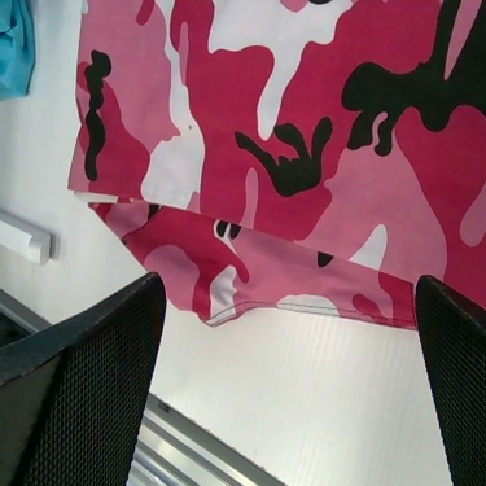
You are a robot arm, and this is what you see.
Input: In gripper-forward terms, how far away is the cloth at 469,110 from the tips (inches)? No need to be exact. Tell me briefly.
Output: Approx. 5 inches.
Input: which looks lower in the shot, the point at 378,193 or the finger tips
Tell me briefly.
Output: In the shot, the finger tips appear lower than the point at 378,193.
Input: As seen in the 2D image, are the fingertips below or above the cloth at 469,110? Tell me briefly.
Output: In the 2D image, the fingertips are below the cloth at 469,110.
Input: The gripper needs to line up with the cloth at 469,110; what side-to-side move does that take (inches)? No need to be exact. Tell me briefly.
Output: Should be 4 inches right.
